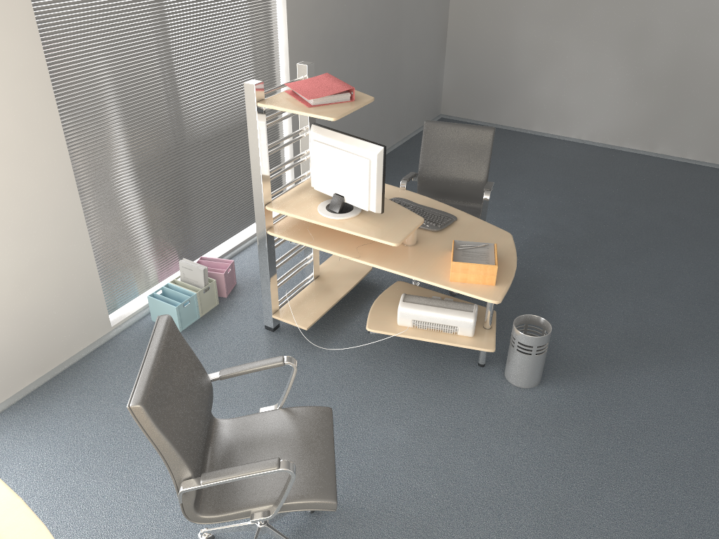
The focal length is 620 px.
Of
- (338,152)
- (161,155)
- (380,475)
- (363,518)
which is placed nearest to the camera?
(363,518)

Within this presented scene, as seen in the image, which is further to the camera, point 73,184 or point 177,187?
point 177,187

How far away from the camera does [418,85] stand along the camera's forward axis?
271 inches

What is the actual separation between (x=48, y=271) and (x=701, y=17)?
602 cm

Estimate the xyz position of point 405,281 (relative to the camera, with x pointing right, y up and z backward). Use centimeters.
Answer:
(33, -8, -448)

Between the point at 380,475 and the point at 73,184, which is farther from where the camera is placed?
the point at 73,184

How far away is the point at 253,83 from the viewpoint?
3.15m

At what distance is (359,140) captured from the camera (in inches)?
127

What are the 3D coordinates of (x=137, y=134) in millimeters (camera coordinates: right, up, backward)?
(-1335, 812, -3742)

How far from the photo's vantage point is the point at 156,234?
412cm

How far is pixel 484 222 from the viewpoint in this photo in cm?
369

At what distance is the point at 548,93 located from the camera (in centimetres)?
692

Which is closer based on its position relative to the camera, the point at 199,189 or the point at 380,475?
the point at 380,475

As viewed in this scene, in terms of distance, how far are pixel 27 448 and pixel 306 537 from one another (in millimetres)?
1515

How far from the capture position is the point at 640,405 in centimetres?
344

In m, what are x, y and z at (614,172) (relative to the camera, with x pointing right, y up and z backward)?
(2.55, 0.97, -6.23)

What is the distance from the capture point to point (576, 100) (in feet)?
22.3

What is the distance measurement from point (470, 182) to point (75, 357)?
109 inches

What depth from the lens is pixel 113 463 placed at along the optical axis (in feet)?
10.0

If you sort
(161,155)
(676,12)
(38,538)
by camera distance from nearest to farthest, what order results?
(38,538) < (161,155) < (676,12)

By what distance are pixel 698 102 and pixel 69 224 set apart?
19.3 ft

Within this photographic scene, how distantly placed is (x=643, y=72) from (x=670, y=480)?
4.72 m

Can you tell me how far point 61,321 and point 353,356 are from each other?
5.55 feet
